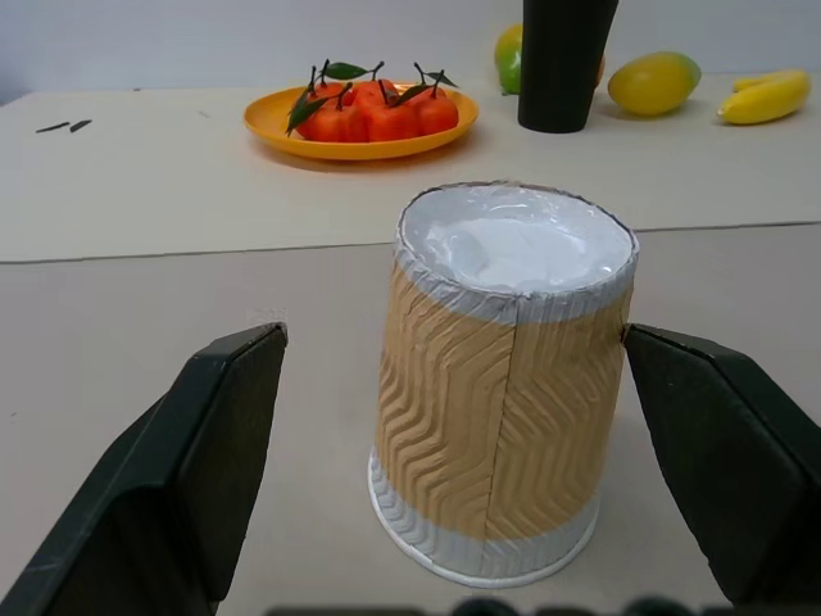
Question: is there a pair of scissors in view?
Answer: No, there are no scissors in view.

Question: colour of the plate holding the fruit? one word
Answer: Orange

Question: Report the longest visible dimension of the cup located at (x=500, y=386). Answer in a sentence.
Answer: The true length of the cup located at (x=500, y=386), not its pixel size, is 10.4 cm.

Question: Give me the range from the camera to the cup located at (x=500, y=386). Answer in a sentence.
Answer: The range from the camera to the cup located at (x=500, y=386) is 10.4 cm.

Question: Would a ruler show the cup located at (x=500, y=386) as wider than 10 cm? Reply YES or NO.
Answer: NO

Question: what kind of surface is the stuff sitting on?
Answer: It's all on a plain, light-coloured tabletop with a visible seam across it.

